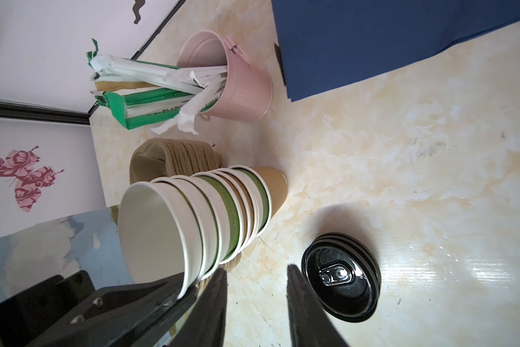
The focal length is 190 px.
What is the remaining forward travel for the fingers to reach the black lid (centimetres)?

10.5

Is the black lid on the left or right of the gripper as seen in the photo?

right

